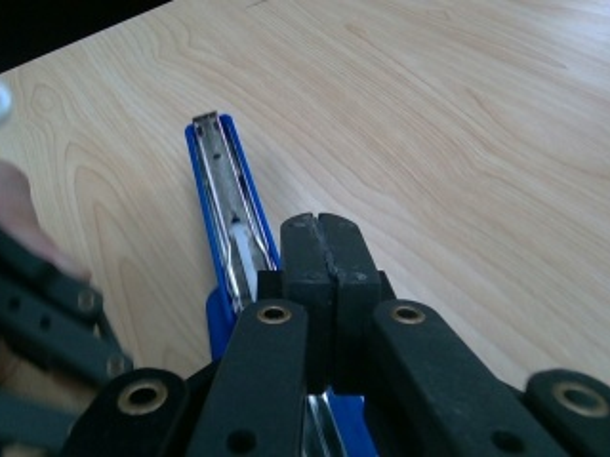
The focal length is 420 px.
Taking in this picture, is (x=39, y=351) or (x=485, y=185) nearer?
(x=39, y=351)

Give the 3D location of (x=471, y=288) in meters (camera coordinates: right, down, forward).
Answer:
(0.071, 0.026, 0.181)

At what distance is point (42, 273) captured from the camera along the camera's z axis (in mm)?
118

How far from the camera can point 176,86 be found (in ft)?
0.981

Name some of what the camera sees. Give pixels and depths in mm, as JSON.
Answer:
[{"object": "stapler", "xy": [212, 179], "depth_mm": 187}]

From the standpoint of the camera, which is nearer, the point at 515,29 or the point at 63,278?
the point at 63,278

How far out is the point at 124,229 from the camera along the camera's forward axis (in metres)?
0.222

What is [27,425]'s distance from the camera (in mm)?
101

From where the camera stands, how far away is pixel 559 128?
0.234 m

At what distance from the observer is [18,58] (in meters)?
0.426

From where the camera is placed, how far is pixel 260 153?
0.809ft

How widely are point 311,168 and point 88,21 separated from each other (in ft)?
1.182

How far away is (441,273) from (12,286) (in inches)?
6.37

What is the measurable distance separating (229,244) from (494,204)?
0.428ft

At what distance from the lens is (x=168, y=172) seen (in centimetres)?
24.5

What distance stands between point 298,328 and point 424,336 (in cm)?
2.0

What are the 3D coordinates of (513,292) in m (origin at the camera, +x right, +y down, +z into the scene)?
(0.088, 0.027, 0.179)

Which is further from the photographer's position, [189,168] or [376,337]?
[189,168]
